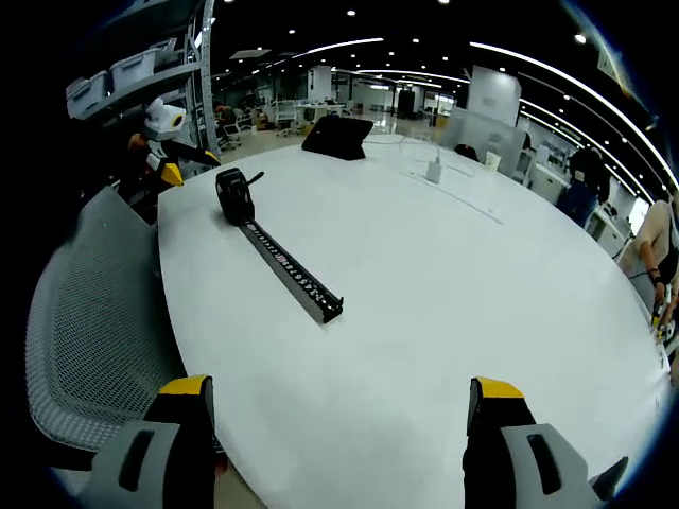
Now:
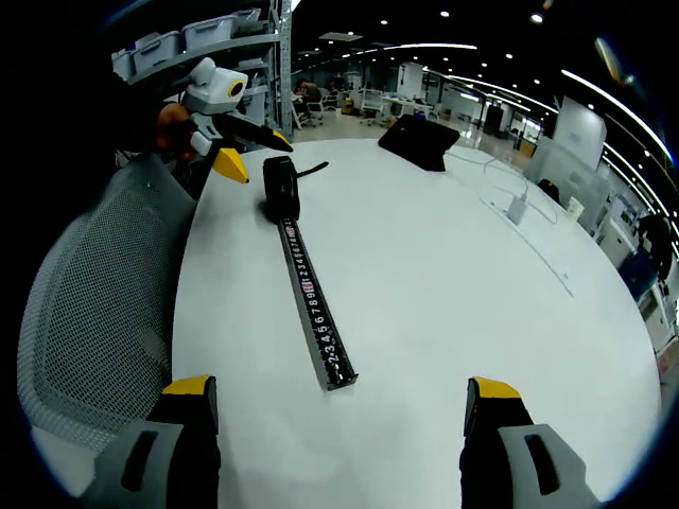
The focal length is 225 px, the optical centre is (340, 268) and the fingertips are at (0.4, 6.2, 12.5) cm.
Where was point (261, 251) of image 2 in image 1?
[231, 248]
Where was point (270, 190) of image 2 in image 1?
[223, 199]
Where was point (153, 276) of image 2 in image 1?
[137, 288]
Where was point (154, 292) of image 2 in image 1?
[141, 302]
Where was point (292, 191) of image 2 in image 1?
[245, 195]
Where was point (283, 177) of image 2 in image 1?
[236, 185]
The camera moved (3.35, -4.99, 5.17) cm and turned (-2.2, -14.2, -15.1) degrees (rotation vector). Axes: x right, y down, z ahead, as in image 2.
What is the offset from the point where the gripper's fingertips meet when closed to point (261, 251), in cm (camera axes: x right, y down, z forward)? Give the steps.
Match in image 1: (231, 248)
Lens distortion: too large to triangulate
Depth by eye ≈ 27.3 cm
Right of the camera ≈ -10.0 cm
Down from the camera ≈ -2.1 cm
Offset = (right, down, depth) - fingertips = (-10.0, -2.1, 27.3) - (0.4, 6.2, 12.5) = (-10.4, -8.3, 14.8) cm
Between the fingers? no
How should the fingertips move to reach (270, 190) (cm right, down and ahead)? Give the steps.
Match in image 1: (223, 199)
Lens distortion: too large to triangulate
Depth by eye ≈ 29.7 cm
Right of the camera ≈ -10.1 cm
Down from the camera ≈ -11.1 cm
Offset = (right, down, depth) - fingertips = (-10.1, -11.1, 29.7) - (0.4, 6.2, 12.5) = (-10.5, -17.3, 17.2) cm
Between the fingers? no
